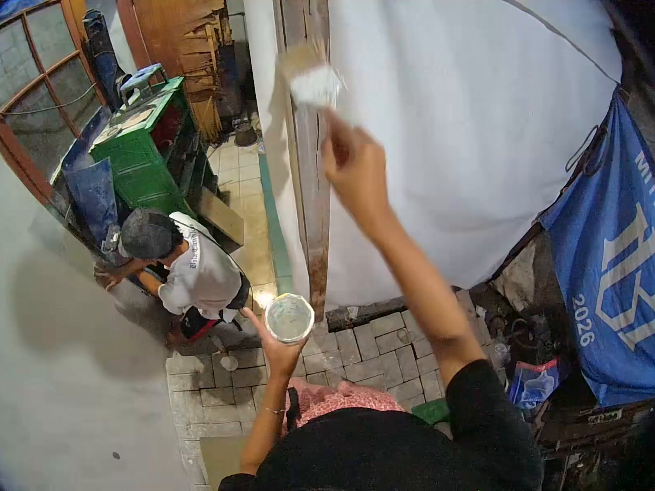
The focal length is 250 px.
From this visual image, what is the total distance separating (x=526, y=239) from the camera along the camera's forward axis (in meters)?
1.212

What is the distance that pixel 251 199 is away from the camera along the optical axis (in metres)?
1.913

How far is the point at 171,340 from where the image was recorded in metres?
1.261

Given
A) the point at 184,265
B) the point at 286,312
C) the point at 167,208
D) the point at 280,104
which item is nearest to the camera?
the point at 280,104

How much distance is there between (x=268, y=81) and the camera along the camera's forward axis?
29.6 centimetres

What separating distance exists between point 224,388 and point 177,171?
124.1cm

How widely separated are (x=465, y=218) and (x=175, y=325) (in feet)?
5.253

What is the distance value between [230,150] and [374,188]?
7.461 feet

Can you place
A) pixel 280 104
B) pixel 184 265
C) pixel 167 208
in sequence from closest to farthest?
pixel 280 104 < pixel 184 265 < pixel 167 208

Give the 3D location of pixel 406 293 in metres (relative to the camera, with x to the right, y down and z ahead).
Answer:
(0.103, 0.061, 0.312)

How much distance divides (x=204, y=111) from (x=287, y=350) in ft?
7.396

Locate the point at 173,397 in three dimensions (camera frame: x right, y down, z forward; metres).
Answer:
(-0.865, 0.887, 1.045)

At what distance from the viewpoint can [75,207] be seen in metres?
0.653

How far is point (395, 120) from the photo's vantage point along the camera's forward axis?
490 millimetres

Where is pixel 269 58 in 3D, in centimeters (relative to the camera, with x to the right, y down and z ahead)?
(-7.4, -26.2, 27.2)

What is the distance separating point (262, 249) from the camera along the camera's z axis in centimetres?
172.8

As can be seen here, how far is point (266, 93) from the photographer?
1.018 ft

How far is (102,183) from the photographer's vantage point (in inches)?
28.25

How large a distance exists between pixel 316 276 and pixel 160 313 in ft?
3.282

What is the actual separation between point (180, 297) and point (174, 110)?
3.316 ft

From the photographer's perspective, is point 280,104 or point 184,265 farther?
point 184,265

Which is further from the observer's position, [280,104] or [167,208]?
[167,208]
